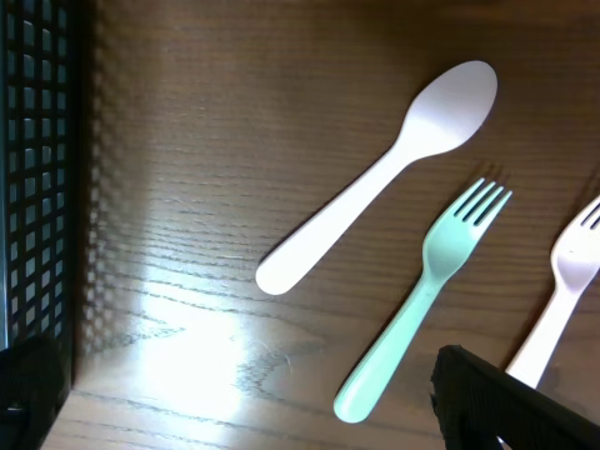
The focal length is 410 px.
<question>With depth held fixed, what translation aligns the gripper with the white spoon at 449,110? I need it in millimeters. Use signs: + is right and down.</question>
<answer>(101, -39)</answer>
<question>What's the spacing between the jaw tips and the white plastic fork at 590,233? I need it in millimeters.</question>
<answer>216</answer>
<question>For the next grasp on the green fork at 463,224, shift left or shift right?</question>
<answer>right</answer>
<question>How far is the green fork at 463,224 from where the picture was taken? I need it in millimeters.</question>
<answer>213</answer>
<question>Estimate depth: the white spoon. I need it in millimeters.</question>
<answer>200</answer>
